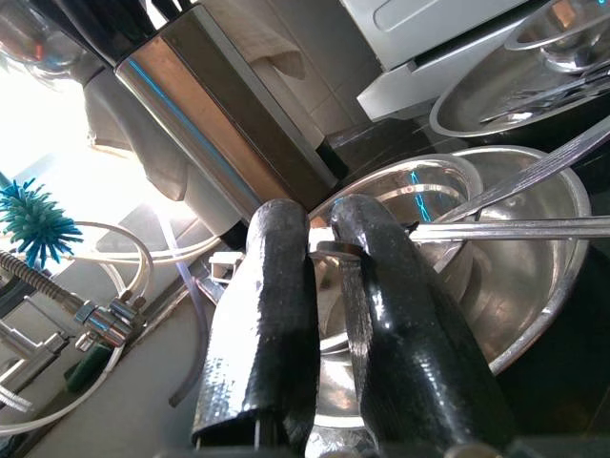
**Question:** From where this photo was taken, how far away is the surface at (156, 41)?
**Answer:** 13.7 inches

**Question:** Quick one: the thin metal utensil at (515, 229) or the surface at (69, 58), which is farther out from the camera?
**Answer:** the surface at (69, 58)

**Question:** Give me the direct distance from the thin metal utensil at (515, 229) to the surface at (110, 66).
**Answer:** 15.1 inches

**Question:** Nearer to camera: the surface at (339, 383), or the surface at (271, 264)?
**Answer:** the surface at (271, 264)

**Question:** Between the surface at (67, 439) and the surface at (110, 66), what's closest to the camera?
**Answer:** the surface at (110, 66)

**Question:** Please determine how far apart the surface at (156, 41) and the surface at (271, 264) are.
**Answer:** 13.9 inches

